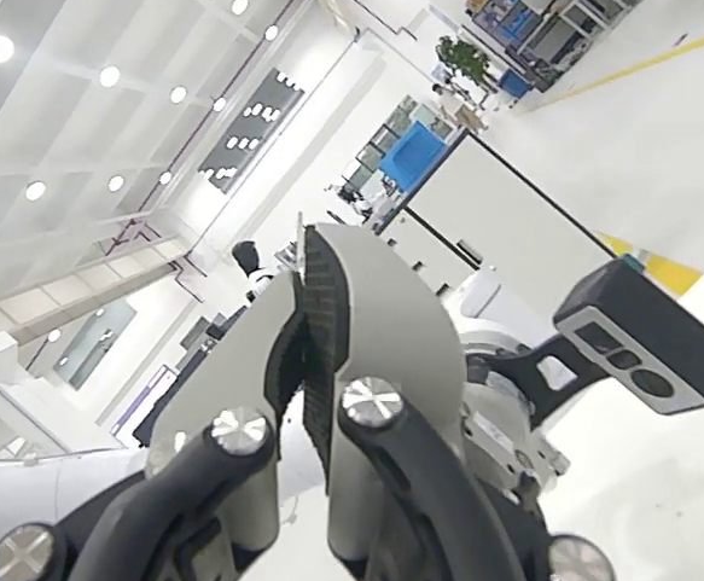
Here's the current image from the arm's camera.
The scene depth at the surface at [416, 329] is 0.4 feet.
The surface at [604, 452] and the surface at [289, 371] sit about 1.8 feet from each other.
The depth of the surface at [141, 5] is 14.9 feet.
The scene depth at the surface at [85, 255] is 21.0 feet.
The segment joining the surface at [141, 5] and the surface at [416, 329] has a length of 17.5 feet.
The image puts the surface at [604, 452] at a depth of 1.9 feet.
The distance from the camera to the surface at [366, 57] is 20.3 feet.
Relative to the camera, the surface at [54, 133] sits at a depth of 15.5 feet.
